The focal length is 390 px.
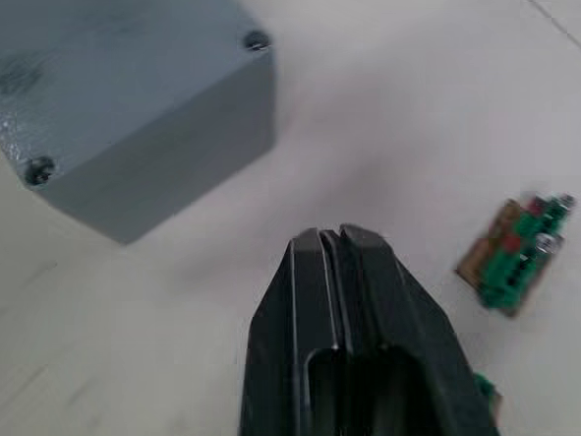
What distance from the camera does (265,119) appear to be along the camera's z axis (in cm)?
14.0

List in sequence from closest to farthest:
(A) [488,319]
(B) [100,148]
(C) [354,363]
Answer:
(C) [354,363], (B) [100,148], (A) [488,319]

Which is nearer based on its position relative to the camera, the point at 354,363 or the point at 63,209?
the point at 354,363

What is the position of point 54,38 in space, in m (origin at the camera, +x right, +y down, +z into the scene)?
(-0.067, -0.051, 0.110)

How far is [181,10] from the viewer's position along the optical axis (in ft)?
0.374

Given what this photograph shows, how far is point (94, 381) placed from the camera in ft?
0.432

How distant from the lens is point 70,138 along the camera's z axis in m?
0.101

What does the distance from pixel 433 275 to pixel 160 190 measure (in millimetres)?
106

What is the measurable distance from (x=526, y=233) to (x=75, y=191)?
161mm

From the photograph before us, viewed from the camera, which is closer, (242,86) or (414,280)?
(414,280)

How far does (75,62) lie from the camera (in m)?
0.108

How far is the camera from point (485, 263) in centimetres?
15.1

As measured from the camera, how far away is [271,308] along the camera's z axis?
0.069 metres

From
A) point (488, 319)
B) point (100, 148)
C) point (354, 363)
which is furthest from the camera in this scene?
point (488, 319)

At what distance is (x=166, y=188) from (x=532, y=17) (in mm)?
204

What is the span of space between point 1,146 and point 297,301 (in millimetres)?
89

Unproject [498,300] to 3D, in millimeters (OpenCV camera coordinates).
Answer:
(79, 31, 142)

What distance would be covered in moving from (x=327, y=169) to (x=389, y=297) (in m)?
0.103

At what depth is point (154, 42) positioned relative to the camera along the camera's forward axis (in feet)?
0.361

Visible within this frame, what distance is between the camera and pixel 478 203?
0.519 ft

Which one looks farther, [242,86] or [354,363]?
[242,86]

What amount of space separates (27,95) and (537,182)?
0.186 m

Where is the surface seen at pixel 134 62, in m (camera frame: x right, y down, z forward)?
(-0.043, -0.043, 0.107)
